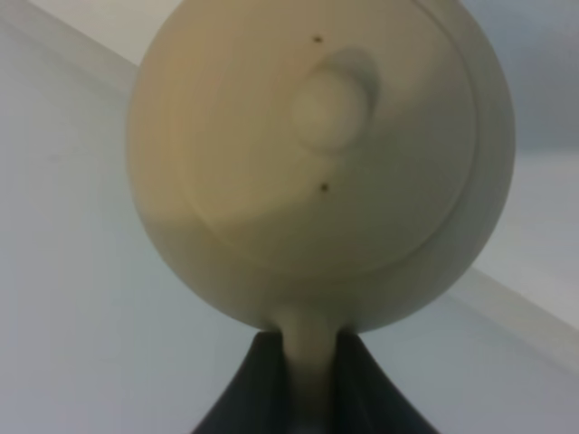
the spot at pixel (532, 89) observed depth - 18.8 cm
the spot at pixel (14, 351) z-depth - 39.0 cm
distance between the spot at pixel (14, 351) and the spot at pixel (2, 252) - 7.0 cm
